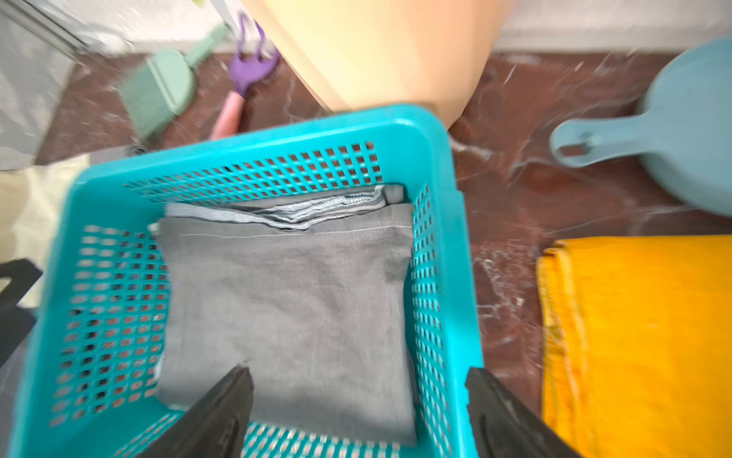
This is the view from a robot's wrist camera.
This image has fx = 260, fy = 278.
(1) Given the wrist camera frame, should the end effector be moved up or down to point directly at the teal basket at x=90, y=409?
Solution: down
(2) For alignment with the yellow cloth at x=636, y=296, is a rightward move of the end effector required? True or false?
Solution: true
(3) How far away from the viewer does the teal basket sit?
Solution: 23.6 centimetres
(4) What depth would a depth sensor at the camera report for the yellow cloth at x=636, y=296?
Solution: 19.5 centimetres
(5) To get my fingers lined up with the teal basket, which way and how far do I move sideways?
Solution: left by 25.0 centimetres
